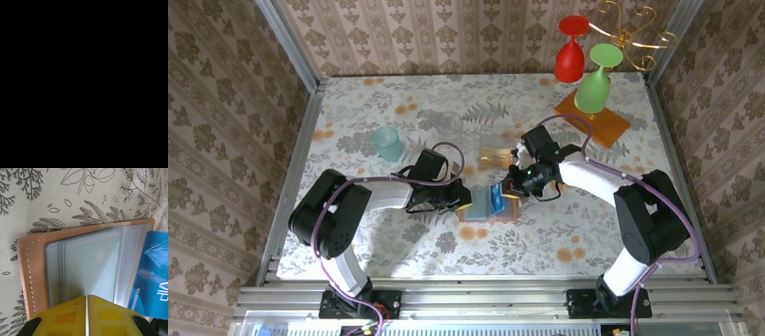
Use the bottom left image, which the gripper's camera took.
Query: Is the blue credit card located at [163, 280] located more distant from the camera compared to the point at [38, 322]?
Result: Yes.
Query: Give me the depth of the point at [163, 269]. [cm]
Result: 12.3 centimetres.
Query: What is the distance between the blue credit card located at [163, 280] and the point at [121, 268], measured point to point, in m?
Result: 0.041 metres.
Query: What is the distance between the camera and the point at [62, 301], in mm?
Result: 82 millimetres.
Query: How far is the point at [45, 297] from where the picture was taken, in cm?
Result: 7.5 centimetres.
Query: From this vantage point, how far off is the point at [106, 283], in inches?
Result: 4.5 inches.
